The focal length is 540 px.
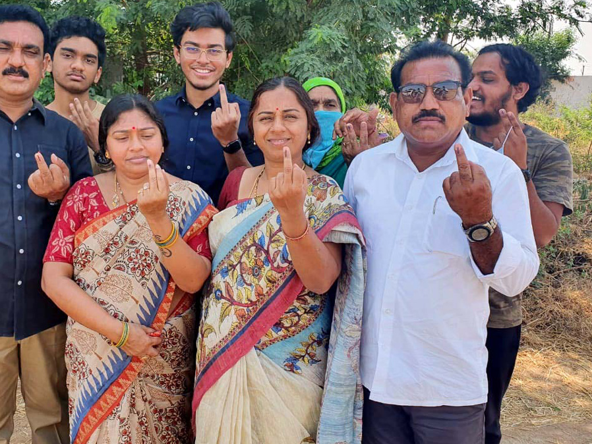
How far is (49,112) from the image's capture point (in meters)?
2.40

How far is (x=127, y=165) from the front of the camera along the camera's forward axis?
2130 mm

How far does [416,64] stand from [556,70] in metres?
14.1

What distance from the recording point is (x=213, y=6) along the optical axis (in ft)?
8.71

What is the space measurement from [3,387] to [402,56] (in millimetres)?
2185

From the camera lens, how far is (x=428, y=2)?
8166 mm

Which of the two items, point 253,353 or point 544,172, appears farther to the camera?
point 544,172

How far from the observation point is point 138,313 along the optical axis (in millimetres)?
2102

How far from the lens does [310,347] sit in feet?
6.57

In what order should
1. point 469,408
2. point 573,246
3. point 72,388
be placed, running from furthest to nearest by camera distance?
point 573,246
point 72,388
point 469,408

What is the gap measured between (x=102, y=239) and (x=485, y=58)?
6.31ft

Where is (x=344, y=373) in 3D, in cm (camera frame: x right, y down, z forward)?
(17, 53, 189)

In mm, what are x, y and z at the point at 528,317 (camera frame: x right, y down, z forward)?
(2341, 966, 5574)

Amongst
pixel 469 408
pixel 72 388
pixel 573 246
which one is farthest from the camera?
pixel 573 246

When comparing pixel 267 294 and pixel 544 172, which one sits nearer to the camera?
pixel 267 294

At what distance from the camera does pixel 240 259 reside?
2019 millimetres

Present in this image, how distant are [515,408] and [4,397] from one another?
3534mm

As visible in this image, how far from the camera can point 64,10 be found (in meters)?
5.83

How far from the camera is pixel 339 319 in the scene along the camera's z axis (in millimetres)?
1940

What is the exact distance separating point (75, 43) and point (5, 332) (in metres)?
1.62

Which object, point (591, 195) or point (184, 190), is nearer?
point (184, 190)

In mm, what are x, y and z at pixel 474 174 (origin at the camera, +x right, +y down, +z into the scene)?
(517, -139, 1581)

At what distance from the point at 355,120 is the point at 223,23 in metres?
0.87
